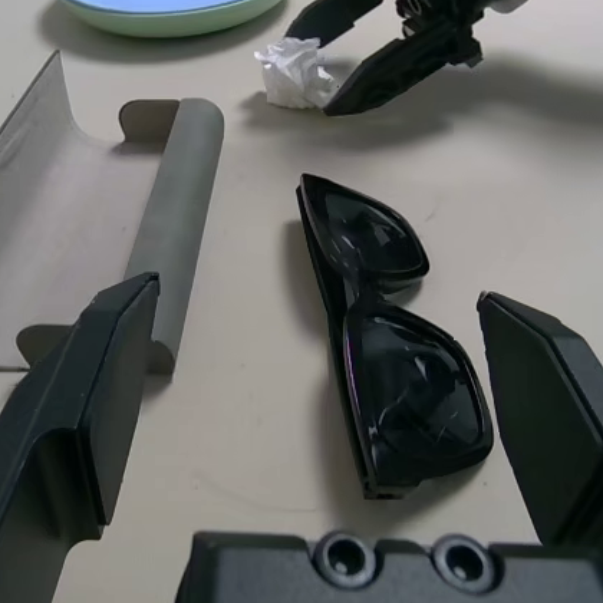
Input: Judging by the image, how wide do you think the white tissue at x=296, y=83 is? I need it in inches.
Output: About 1.4 inches
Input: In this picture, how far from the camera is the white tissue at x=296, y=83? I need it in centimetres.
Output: About 32.8 centimetres
